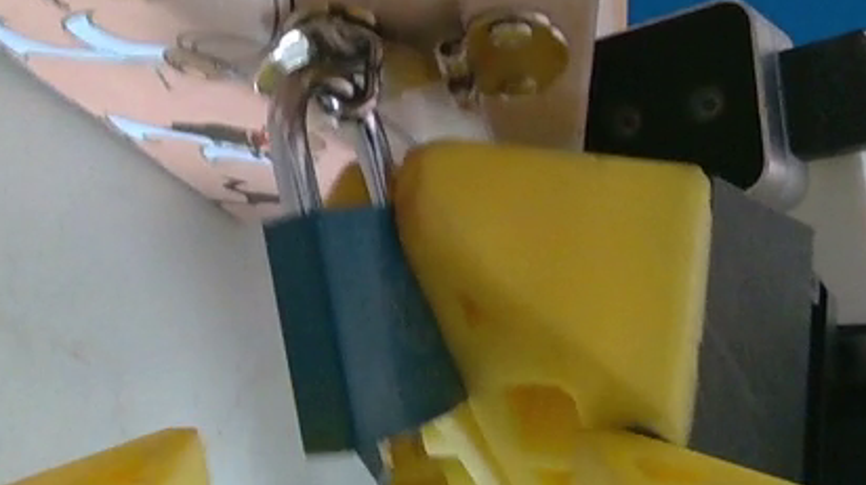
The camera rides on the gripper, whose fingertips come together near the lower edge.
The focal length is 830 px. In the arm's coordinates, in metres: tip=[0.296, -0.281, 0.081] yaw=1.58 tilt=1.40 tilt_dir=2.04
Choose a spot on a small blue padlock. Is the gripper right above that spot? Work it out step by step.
Small blue padlock: at (356, 332)
Spot straight below the gripper: (389, 471)
Gap right in the picture ≈ -0.009 m
Gap up in the picture ≈ 0.017 m
Picture right, in the arm's axes = (cos(yaw), sin(yaw)) = (cos(1.58), sin(1.58)) = (-0.009, 1.000)
Picture up, in the arm's axes = (-sin(yaw), cos(yaw)) = (-1.000, -0.009)
Move = gap right × picture right + gap up × picture up = -0.009 × (-0.009, 1.000) + 0.017 × (-1.000, -0.009) = (-0.017, -0.009) m
Target = tip + move = (0.296, -0.281) + (-0.017, -0.009) = (0.279, -0.290) m
Distance to move = √((-0.017)² + (-0.009)²) = 0.019 m
Lined up (within 0.02 m)? 0.019 < 0.02, so yes
